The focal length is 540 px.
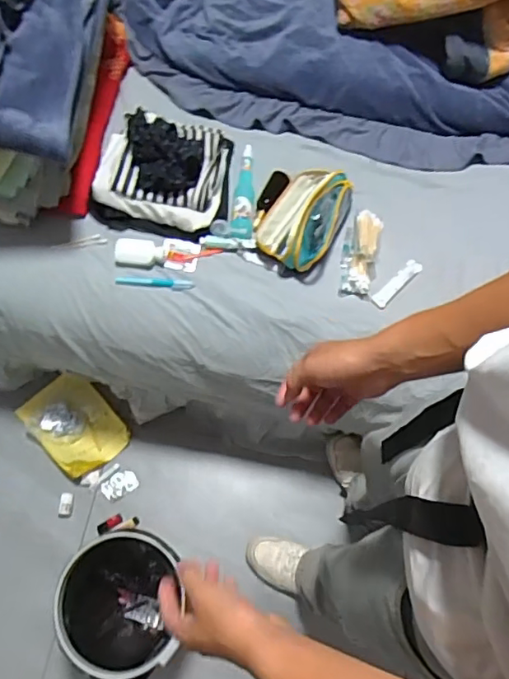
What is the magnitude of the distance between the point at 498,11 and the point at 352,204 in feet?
1.641

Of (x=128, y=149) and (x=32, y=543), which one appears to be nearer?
(x=128, y=149)

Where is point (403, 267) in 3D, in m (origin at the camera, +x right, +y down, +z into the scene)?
(0.298, -0.144, 1.086)

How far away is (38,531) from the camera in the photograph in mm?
1346

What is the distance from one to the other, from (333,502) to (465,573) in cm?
100.2

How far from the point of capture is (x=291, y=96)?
1.237 meters

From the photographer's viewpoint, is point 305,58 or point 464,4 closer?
point 464,4

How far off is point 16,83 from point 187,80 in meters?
0.486

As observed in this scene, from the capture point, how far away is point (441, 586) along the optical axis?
0.429 m

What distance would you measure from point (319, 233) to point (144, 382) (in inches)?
19.40

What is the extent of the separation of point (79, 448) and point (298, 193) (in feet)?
2.754

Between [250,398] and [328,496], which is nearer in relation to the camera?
[250,398]

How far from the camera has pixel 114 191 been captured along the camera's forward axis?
3.461 ft

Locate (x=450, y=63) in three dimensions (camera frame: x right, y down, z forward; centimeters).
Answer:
(42.4, -59.5, 117.5)

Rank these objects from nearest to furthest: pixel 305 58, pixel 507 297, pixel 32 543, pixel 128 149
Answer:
pixel 507 297
pixel 128 149
pixel 305 58
pixel 32 543

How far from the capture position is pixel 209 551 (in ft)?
4.367

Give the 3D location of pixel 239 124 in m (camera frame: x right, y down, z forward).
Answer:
(-0.034, -0.486, 1.229)

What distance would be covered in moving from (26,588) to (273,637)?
1.088 m

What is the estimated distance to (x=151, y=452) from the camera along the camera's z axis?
1.408 metres

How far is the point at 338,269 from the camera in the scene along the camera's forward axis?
1.067 meters

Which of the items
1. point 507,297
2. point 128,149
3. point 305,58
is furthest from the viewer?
point 305,58

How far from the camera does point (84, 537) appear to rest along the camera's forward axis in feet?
4.335

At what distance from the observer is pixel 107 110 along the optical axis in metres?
1.210
